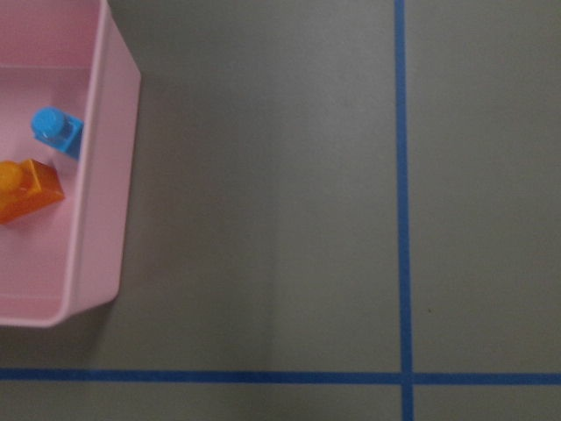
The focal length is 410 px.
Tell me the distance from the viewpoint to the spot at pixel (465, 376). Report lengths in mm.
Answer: 346 millimeters
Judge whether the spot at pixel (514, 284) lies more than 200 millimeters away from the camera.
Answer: Yep
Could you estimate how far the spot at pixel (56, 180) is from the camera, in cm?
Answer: 36.9 centimeters
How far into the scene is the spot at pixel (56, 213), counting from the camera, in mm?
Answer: 371 millimeters
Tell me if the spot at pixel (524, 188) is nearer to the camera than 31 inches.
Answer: Yep
